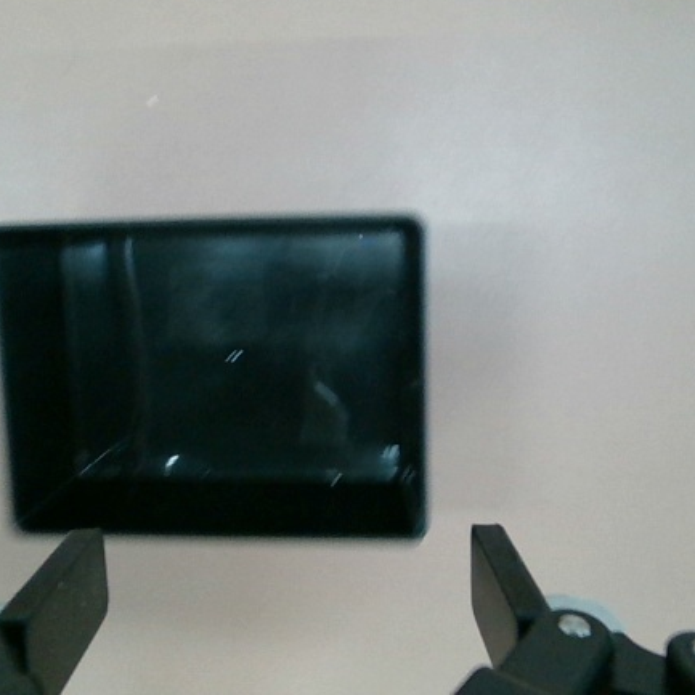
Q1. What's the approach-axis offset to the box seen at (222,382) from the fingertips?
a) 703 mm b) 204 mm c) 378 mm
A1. c) 378 mm

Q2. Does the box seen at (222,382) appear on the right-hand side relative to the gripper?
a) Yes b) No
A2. b) No

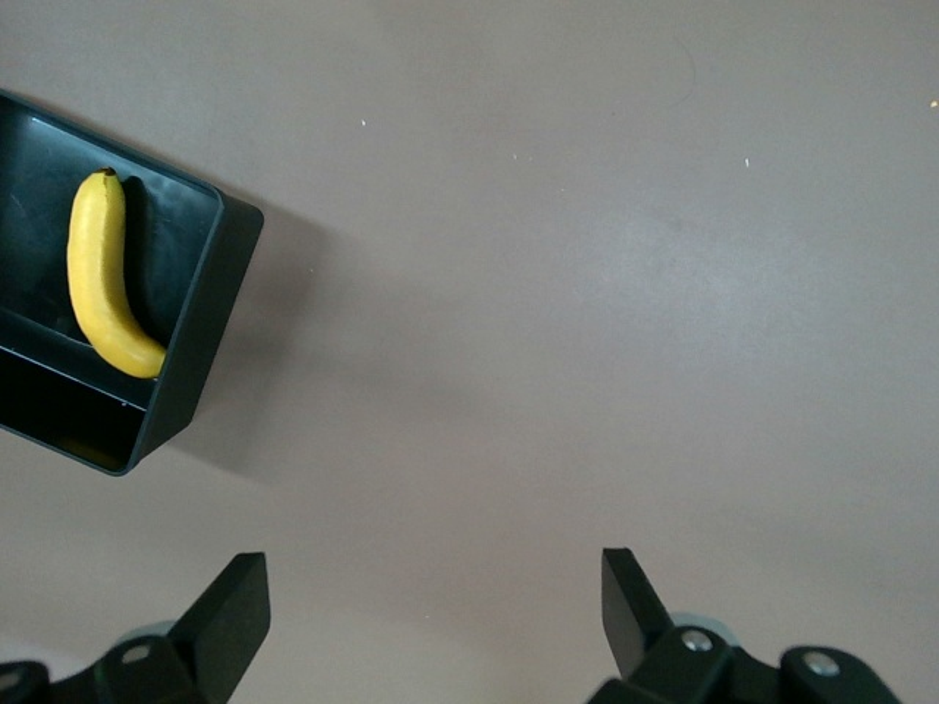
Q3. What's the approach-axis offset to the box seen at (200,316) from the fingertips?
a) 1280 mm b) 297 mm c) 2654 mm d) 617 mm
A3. b) 297 mm

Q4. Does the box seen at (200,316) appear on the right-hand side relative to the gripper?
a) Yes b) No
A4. b) No

